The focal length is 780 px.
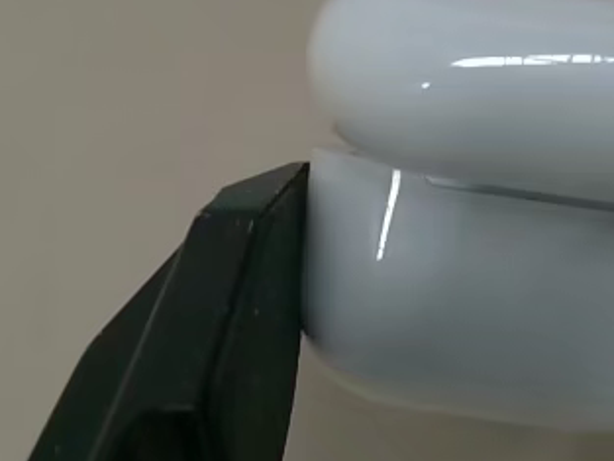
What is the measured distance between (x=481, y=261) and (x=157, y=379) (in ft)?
0.12

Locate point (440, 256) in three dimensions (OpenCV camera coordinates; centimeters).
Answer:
(1.5, 0.3, 8.6)

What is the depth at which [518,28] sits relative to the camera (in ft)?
0.24

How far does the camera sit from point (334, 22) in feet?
0.26

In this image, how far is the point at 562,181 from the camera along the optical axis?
0.08 metres

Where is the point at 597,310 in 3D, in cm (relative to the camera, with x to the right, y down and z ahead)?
(3.2, 0.9, 8.3)

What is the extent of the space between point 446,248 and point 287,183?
2.0 centimetres

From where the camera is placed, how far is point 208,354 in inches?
2.63

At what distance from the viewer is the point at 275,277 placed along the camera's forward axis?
0.08 meters

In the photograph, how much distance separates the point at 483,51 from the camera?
0.238 ft

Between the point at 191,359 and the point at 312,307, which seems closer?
the point at 191,359

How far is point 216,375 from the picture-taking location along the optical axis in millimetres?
66

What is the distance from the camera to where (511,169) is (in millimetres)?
76

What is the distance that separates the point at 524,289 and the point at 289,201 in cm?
2.8

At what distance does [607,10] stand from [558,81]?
0.033 ft

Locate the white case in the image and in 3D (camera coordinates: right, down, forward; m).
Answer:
[536, 212], at (0.025, -0.002, 0.083)
